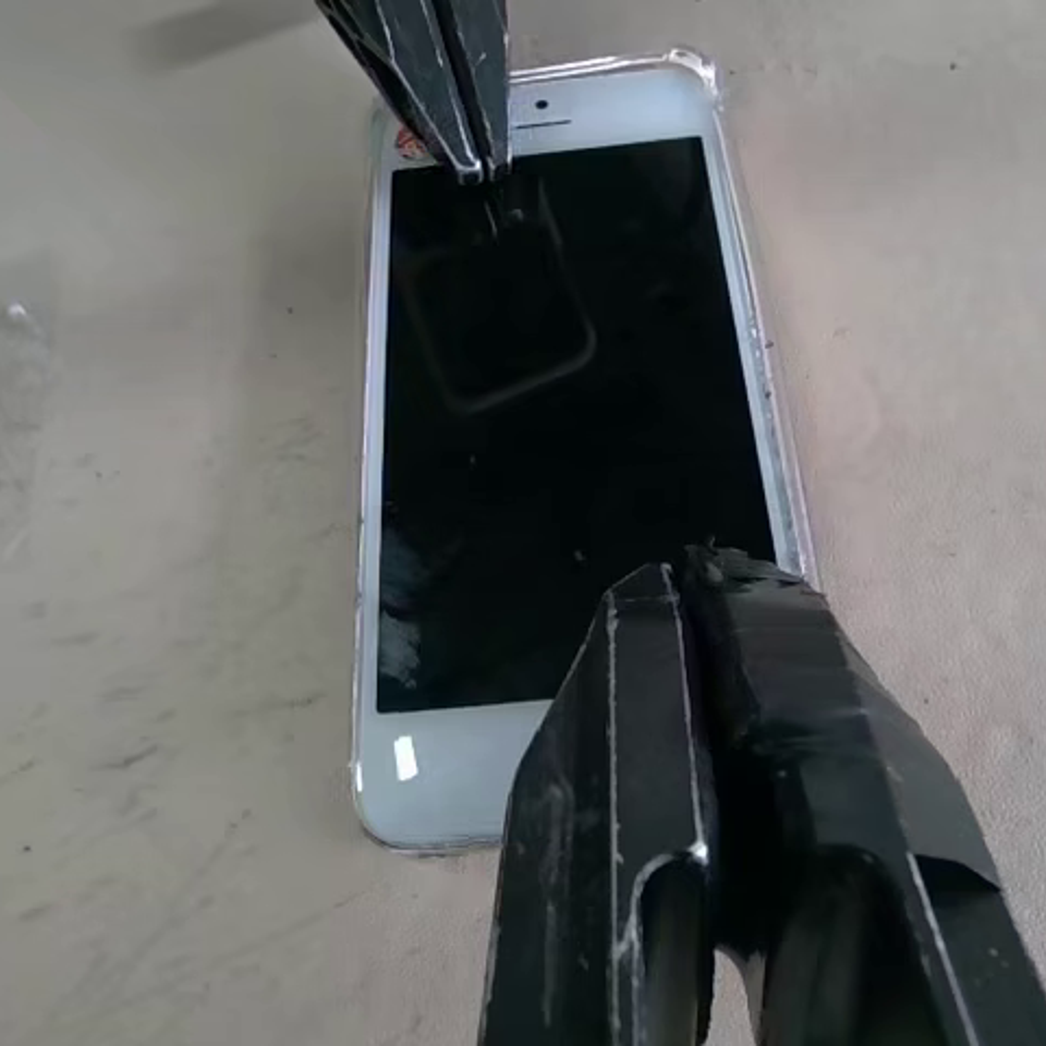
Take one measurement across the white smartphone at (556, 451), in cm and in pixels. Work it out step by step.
Actual span ≈ 6.2 cm
Endpoints: (365, 451), (789, 451)
Apparent span = 789 - 365 = 424 px
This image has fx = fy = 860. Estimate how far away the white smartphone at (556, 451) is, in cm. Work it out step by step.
Depth = focal length × actual span / apparent span = 860 × 6.2 / 424 = 12.6 cm
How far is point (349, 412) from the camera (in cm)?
13.3
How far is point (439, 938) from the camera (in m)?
0.105
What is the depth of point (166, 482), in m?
0.134
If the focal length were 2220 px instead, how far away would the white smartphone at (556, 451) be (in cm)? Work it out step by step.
Depth = focal length × actual span / apparent span = 2220 × 6.2 / 424 = 32.5 cm
